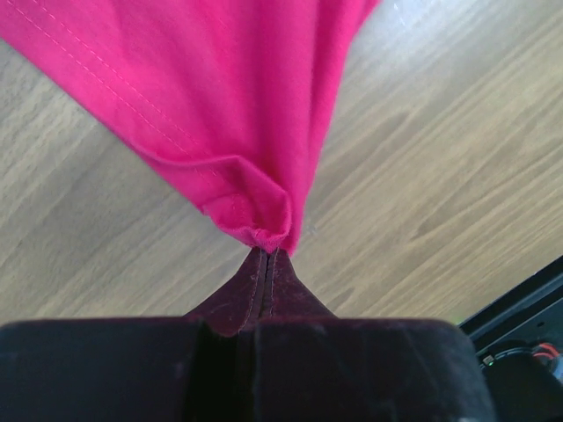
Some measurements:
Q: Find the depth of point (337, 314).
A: roughly 0.237 meters
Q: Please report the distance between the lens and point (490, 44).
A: roughly 0.164 meters
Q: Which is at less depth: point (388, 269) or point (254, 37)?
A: point (254, 37)
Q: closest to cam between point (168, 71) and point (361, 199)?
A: point (168, 71)
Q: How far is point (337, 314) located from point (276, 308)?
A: roughly 0.167 meters
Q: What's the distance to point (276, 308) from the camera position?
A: roughly 0.081 meters
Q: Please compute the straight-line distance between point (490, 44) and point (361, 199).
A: roughly 0.097 meters
